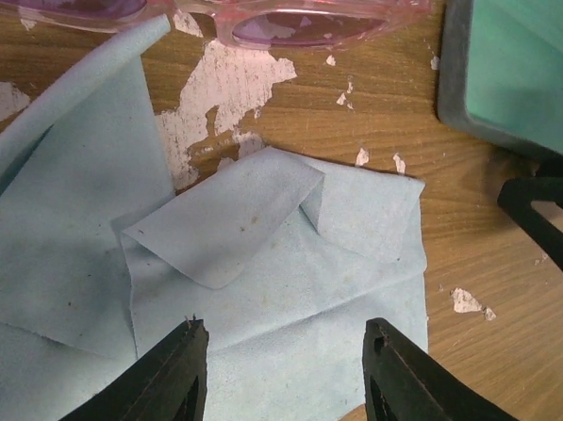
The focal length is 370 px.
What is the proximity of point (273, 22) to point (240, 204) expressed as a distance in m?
0.068

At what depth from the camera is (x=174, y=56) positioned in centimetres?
11.7

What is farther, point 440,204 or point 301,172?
point 440,204

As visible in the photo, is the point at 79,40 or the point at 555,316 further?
the point at 555,316

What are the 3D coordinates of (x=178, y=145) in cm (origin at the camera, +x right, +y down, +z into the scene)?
(-3.3, -2.1, 11.9)

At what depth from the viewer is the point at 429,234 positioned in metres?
0.183

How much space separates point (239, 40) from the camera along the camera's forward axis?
0.124 meters

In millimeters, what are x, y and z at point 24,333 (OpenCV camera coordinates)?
(-66, 32, 95)

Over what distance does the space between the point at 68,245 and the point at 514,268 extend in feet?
0.781

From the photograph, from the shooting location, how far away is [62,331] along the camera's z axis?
0.327 feet

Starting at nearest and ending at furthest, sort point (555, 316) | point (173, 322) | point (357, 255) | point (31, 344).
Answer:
point (31, 344)
point (173, 322)
point (357, 255)
point (555, 316)

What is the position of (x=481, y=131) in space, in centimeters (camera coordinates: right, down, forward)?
(10.0, -3.9, 18.3)

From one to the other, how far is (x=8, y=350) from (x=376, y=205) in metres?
0.136

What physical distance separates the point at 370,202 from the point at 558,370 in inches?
8.67

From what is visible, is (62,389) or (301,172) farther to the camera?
(301,172)

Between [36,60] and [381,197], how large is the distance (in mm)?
131

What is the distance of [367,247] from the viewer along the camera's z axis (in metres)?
0.161

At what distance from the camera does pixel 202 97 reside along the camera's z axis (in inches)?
4.81

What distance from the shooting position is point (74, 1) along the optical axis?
10.3cm

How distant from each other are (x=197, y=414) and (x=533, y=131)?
24.8cm

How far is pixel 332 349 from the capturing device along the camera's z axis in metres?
0.154

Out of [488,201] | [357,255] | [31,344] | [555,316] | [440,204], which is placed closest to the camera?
[31,344]

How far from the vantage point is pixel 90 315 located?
103mm
